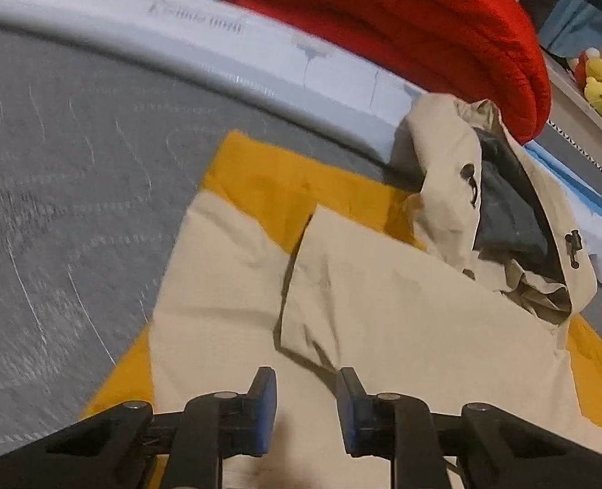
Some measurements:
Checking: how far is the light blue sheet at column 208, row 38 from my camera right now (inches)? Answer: ~17.6 in.
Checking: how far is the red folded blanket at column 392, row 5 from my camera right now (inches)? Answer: ~20.1 in.
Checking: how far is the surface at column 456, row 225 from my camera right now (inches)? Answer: ~13.7 in.
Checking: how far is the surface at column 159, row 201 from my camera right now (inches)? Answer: ~12.0 in.
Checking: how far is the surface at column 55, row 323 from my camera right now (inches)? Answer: ~8.6 in.
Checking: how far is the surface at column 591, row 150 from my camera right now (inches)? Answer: ~42.5 in.
